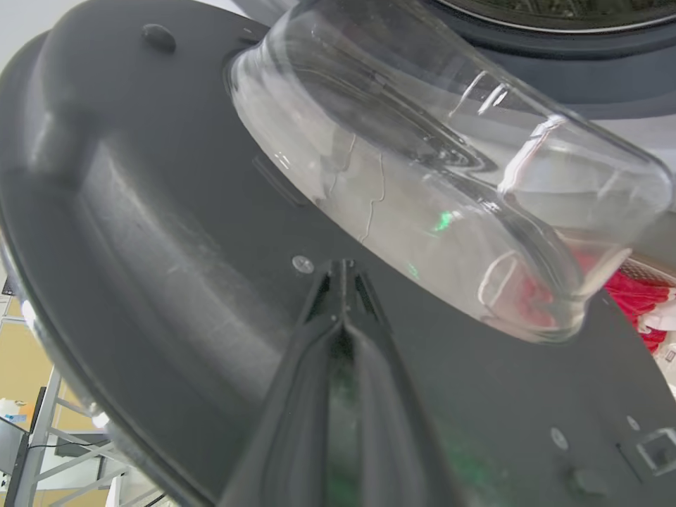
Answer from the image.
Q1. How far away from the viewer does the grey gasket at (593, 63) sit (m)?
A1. 0.306 m

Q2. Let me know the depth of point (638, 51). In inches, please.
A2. 10.6 in

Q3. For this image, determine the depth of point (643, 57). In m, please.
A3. 0.263 m

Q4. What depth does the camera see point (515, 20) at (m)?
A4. 0.373 m

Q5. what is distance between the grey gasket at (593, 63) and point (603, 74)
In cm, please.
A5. 1.9 cm

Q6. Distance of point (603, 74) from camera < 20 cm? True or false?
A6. false

